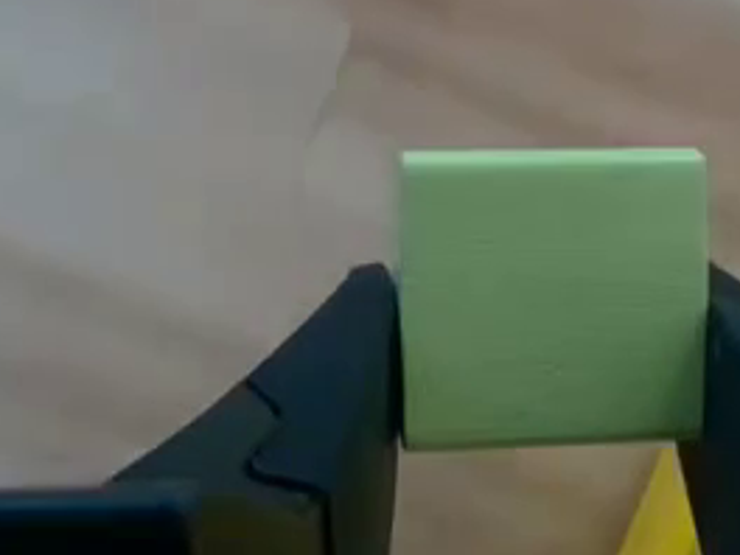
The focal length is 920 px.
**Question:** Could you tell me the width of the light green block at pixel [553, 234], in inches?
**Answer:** 1.2

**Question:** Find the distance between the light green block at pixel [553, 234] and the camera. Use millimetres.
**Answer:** 92

